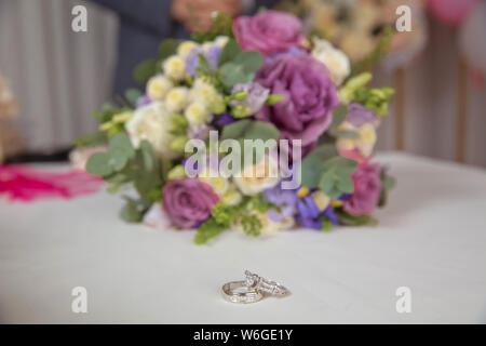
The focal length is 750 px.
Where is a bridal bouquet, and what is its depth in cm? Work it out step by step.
Pixel: (245, 134)
Edge pixels: (77, 143), (377, 125)
Size in the image = √((377 − 77)² + (143 − 125)²) = 301 px
Physical size ≈ 24.1 cm
Depth = focal length × physical size / size in the image = 750 × 24.1 / 301 = 60.0 cm
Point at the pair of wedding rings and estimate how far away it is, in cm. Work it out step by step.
Pixel: (252, 290)
Edge pixels: (223, 291), (289, 291)
Size in the image = 289 − 223 = 66 px
Physical size ≈ 4.2 cm
Depth = focal length × physical size / size in the image = 750 × 4.2 / 66 = 47.7 cm
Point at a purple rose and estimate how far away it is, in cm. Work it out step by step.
Pixel: (298, 97)
Edge pixels: (285, 55), (313, 145)
Size in the image = √((313 − 285)² + (145 − 55)²) = 94 px
Physical size ≈ 7.4 cm
Depth = focal length × physical size / size in the image = 750 × 7.4 / 94 = 59.0 cm
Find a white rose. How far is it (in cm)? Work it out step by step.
Pixel: (152, 129)
Edge pixels: (138, 108), (173, 158)
Size in the image = √((173 − 138)² + (158 − 108)²) = 61 px
Physical size ≈ 4.9 cm
Depth = focal length × physical size / size in the image = 750 × 4.9 / 61 = 60.2 cm
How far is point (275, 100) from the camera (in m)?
0.58
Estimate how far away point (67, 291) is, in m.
0.48
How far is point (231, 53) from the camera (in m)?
0.59
